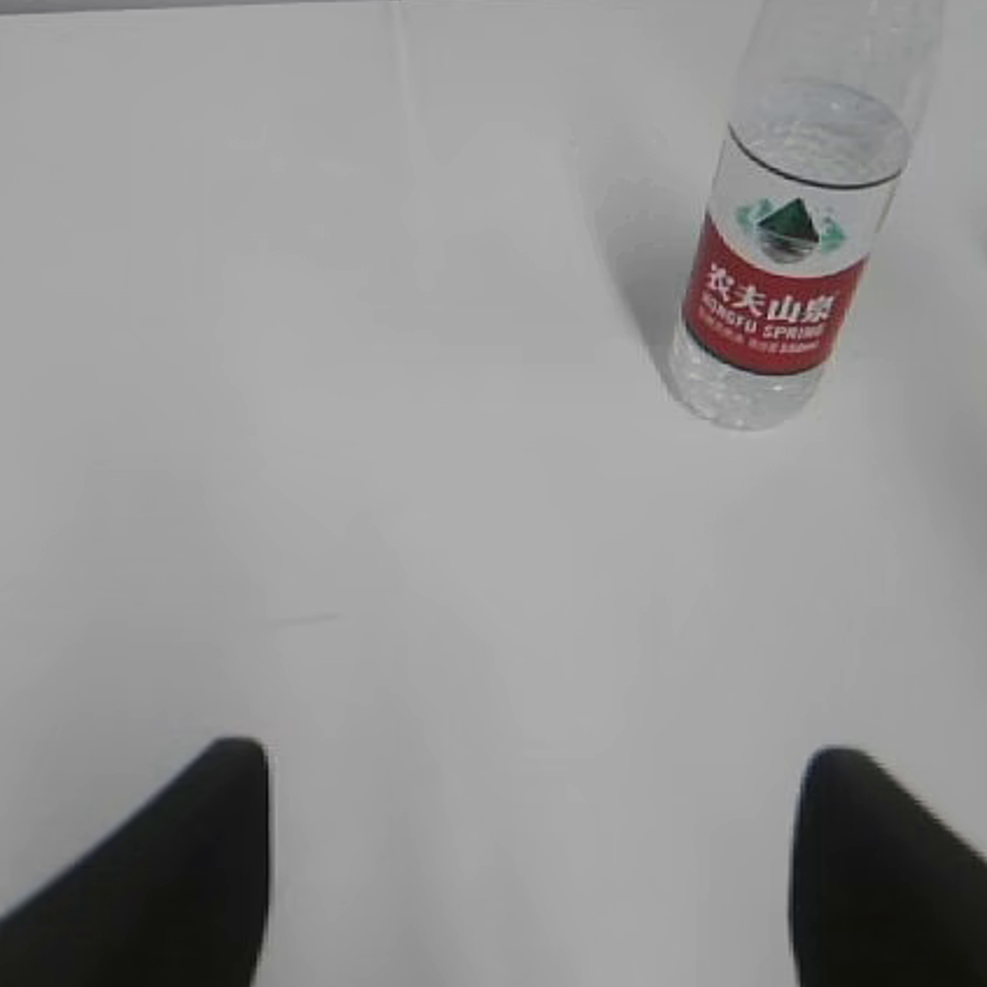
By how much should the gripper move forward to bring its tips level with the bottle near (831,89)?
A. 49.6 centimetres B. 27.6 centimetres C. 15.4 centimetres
B
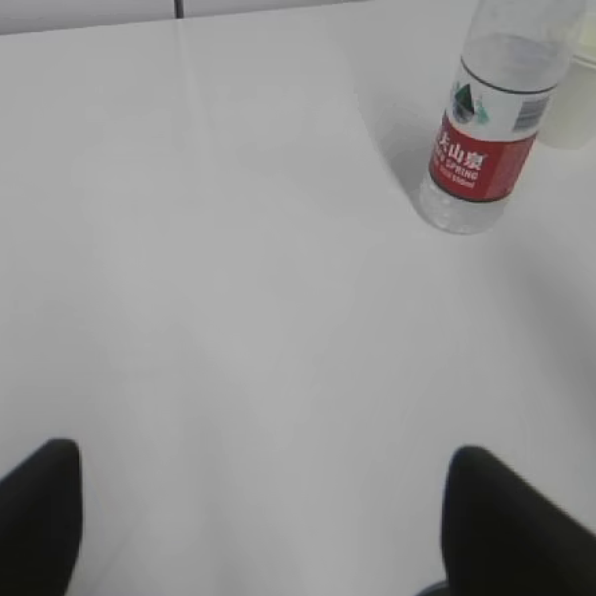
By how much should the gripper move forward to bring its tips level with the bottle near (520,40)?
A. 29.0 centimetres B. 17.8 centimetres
A
